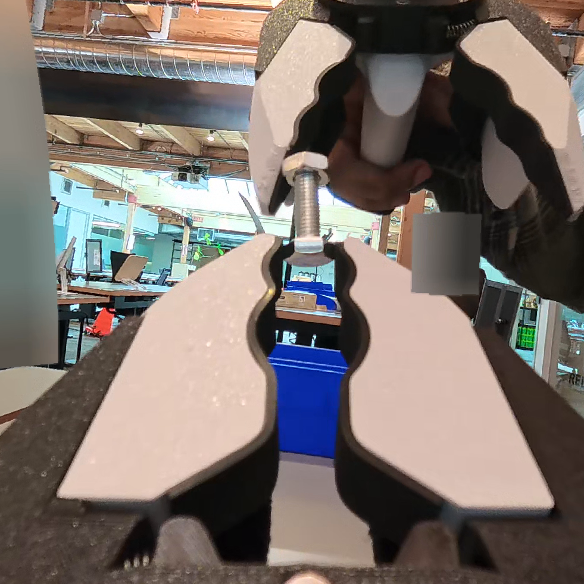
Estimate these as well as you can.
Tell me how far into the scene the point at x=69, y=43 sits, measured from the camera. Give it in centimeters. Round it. ~418 centimeters.
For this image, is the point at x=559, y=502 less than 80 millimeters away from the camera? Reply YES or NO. YES.
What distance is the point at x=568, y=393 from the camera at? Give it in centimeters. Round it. ~400 centimeters.
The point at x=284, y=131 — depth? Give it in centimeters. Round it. ~16 centimeters.
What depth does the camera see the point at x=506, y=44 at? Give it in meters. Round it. ~0.18 meters.
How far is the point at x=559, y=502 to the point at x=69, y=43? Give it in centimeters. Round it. ~506 centimeters.
